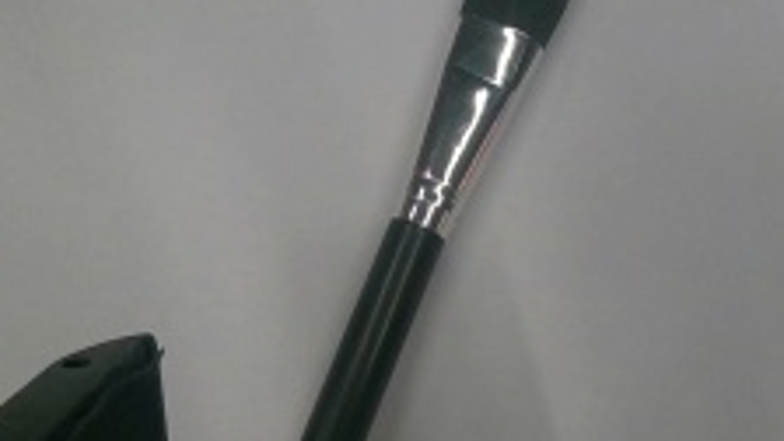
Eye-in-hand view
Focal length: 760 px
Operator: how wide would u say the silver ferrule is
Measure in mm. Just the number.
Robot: 15
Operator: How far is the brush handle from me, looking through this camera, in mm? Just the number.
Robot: 150
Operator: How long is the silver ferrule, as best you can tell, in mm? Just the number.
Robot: 44
